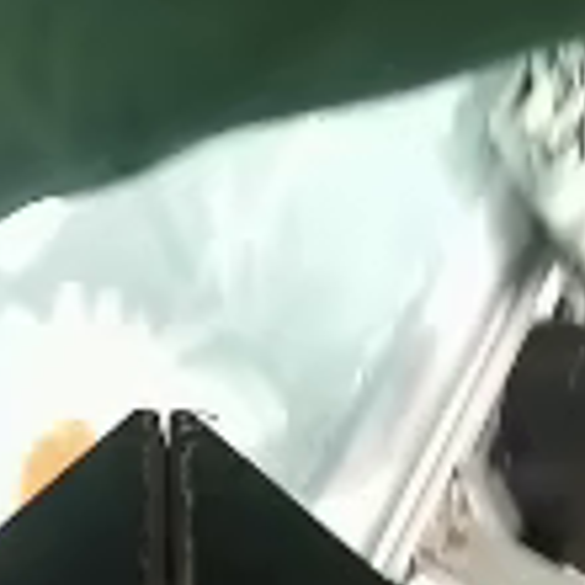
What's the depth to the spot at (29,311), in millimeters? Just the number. 360
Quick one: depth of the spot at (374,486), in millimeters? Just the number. 542
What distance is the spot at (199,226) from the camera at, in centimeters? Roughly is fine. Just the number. 42
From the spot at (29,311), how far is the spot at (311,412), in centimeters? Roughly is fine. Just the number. 16
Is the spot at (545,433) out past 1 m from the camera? No.
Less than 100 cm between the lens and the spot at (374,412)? Yes.
